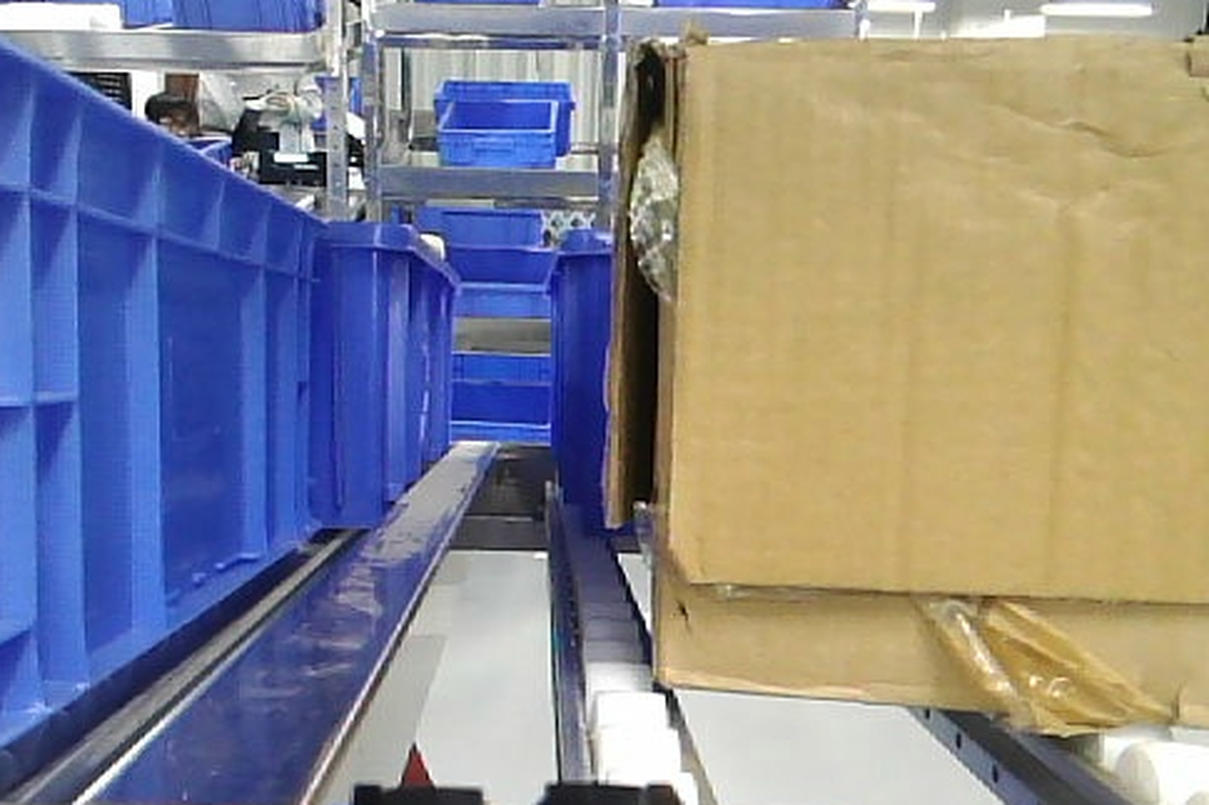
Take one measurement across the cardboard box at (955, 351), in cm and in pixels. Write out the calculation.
Physical span ≈ 19.3 cm
Edges: (955, 41), (955, 709)
Apparent span = 709 − 41 = 668 px
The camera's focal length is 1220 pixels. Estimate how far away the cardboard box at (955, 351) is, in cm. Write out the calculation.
Depth = focal length × physical span / apparent span = 1220 × 19.3 / 668 = 35.2 cm
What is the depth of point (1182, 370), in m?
0.346
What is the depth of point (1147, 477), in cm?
35.1
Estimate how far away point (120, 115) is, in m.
0.342
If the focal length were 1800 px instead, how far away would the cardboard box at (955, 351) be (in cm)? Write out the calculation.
Depth = focal length × physical span / apparent span = 1800 × 19.3 / 668 = 52.0 cm
